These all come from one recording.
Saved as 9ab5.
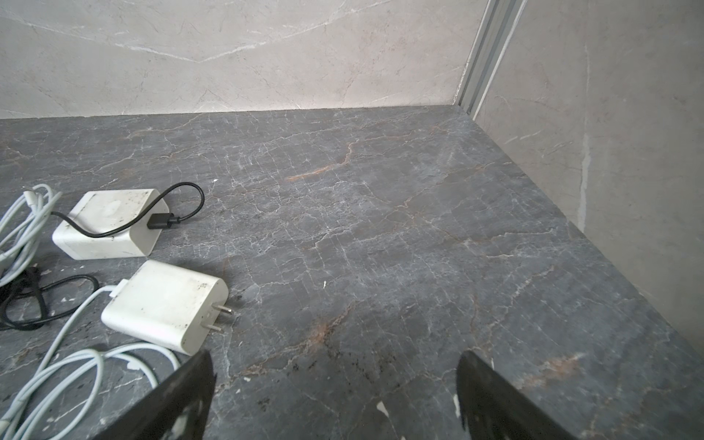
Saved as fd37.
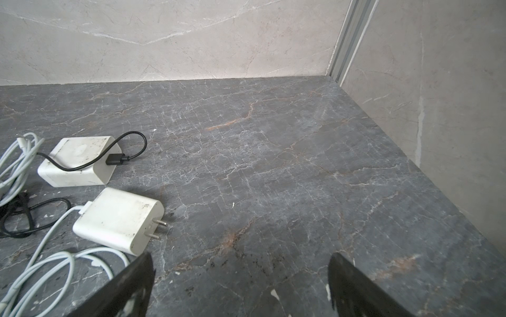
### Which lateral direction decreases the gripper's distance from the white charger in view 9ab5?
left

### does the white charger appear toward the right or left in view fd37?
left

